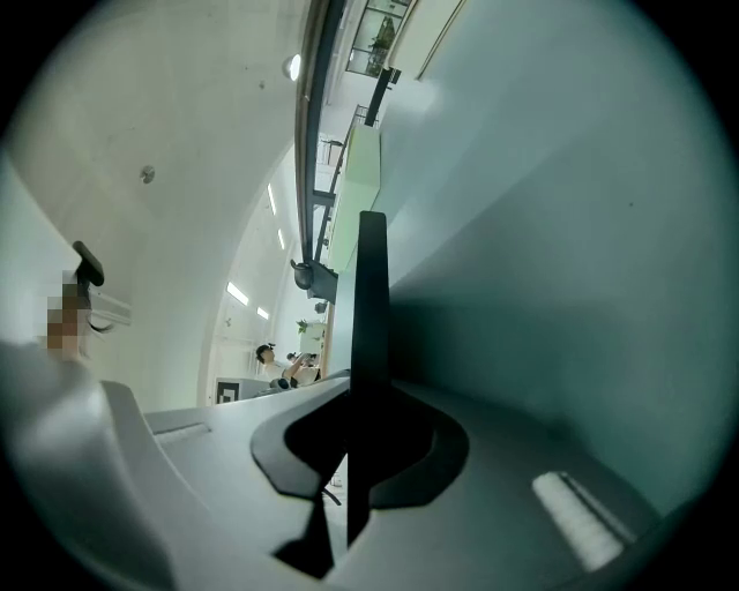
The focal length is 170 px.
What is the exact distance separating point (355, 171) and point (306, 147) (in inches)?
17.86

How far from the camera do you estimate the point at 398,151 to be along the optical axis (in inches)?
7.20

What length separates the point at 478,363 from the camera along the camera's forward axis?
0.058 metres

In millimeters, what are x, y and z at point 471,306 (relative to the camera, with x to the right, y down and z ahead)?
(43, 6, 67)

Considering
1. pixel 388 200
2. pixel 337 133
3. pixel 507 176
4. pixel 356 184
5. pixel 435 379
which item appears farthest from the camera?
pixel 337 133

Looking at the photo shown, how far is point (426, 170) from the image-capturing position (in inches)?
4.63

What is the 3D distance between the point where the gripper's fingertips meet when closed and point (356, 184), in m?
0.255

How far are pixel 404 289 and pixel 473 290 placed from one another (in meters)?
0.063

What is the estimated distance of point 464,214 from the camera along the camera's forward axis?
3.00 inches

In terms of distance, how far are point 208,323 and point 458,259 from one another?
245.8 centimetres

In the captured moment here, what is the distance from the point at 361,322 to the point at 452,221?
72 millimetres

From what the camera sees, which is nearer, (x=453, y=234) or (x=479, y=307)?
(x=479, y=307)

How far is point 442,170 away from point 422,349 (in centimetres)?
11.5

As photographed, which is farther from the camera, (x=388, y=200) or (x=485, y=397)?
(x=388, y=200)

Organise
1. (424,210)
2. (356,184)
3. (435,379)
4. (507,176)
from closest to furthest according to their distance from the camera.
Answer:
(507,176) < (435,379) < (424,210) < (356,184)

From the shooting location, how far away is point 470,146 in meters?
0.070

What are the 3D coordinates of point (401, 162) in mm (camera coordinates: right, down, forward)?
(39, -152, 173)

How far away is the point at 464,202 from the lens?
0.252 ft

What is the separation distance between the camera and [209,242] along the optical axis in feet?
5.600

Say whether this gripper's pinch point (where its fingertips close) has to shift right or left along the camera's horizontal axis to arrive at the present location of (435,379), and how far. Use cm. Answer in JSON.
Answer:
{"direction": "right", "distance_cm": 4.1}

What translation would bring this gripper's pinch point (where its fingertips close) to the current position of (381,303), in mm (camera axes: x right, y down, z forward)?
(14, -48, -22)

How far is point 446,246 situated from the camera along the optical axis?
88 mm

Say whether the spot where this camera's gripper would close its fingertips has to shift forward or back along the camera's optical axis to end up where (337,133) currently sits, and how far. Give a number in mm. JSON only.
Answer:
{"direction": "forward", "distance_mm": 3487}

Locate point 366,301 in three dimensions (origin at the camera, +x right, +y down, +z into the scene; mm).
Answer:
(-1, 5, 85)

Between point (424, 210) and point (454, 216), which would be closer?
point (454, 216)

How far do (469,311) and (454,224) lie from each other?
47mm

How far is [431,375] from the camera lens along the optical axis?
8.2 cm
